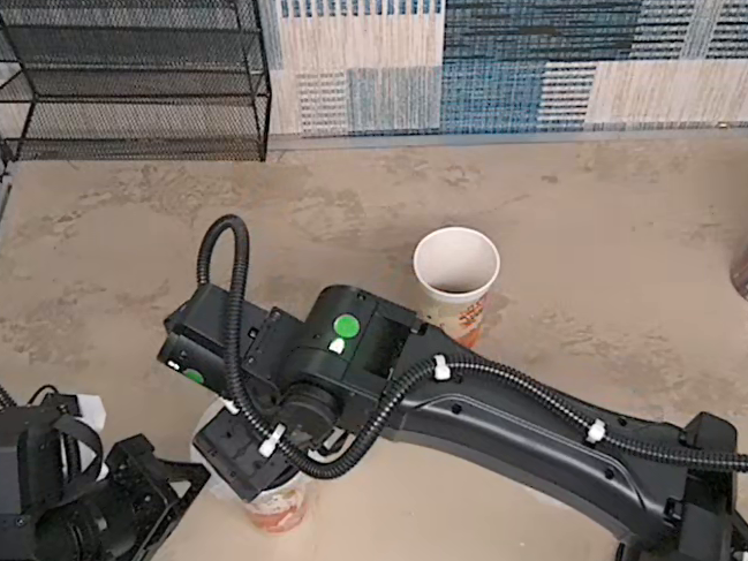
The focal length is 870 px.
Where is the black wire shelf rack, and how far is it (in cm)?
(88, 29), 112.5 cm
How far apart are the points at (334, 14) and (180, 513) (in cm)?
67.0
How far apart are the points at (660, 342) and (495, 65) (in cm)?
43.0
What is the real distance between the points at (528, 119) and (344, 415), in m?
0.830
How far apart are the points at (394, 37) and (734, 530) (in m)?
0.765
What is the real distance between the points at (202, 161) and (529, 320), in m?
0.503
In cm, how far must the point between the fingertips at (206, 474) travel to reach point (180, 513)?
8.0
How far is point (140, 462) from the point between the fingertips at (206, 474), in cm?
10.6
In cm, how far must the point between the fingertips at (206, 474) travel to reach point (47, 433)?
19.8
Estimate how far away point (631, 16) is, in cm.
113.1
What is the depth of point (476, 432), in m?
0.501
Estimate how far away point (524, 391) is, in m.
0.506
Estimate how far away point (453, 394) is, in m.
0.505
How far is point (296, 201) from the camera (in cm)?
117.2
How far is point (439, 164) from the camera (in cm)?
121.1
